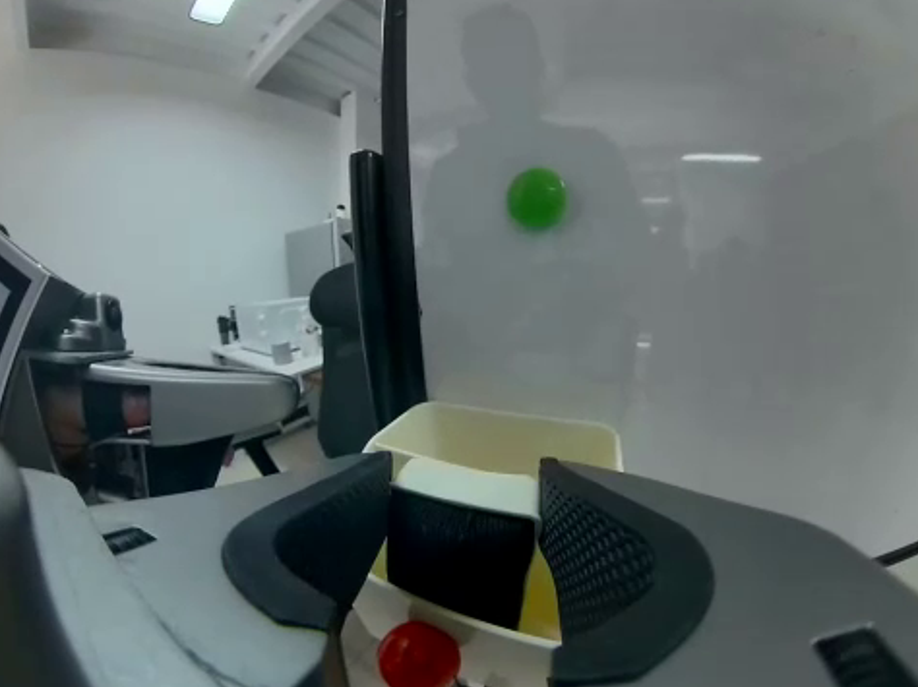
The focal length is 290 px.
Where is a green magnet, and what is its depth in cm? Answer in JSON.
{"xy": [535, 196], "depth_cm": 14.0}
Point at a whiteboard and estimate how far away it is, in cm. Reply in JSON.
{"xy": [723, 204], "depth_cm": 11.1}
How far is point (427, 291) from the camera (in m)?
0.18
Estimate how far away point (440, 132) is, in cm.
16.4
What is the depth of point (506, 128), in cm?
14.8
